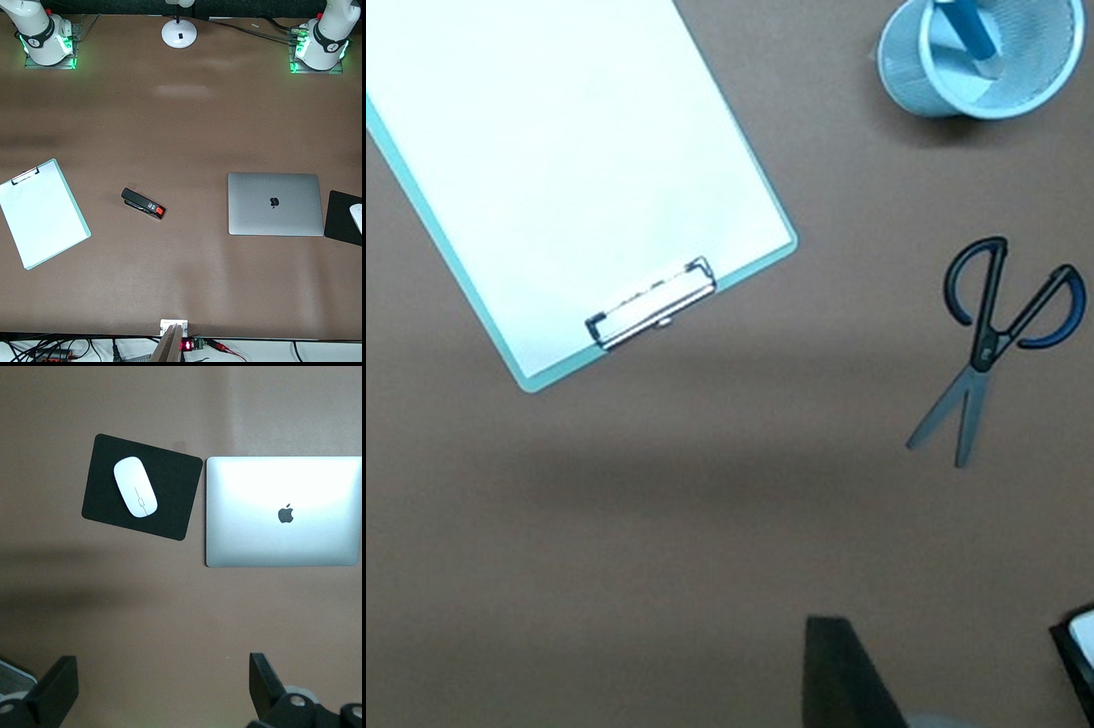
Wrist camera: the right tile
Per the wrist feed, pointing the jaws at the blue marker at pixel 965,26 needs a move up.
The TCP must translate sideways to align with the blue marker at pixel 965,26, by 21 cm right.
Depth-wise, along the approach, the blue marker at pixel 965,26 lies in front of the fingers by 34 cm.
